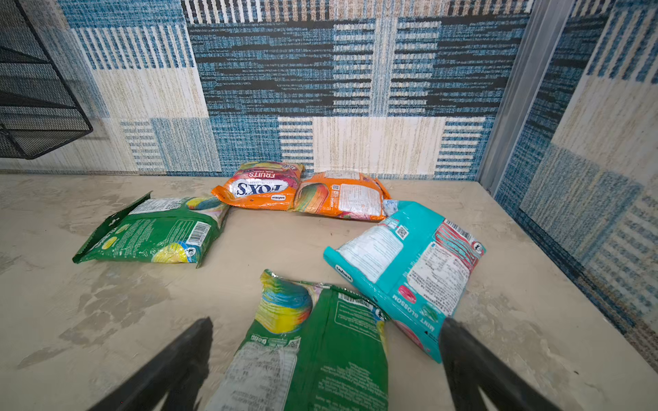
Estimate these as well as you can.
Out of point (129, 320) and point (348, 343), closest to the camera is point (348, 343).
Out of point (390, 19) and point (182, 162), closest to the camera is point (390, 19).
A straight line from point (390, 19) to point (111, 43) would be 49 centimetres long.
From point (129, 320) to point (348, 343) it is 22 centimetres.
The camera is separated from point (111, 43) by 42 centimetres.
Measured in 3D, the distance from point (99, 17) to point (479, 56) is 65 centimetres.
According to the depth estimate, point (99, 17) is 40 centimetres from the camera.
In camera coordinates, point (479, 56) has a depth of 39 centimetres.
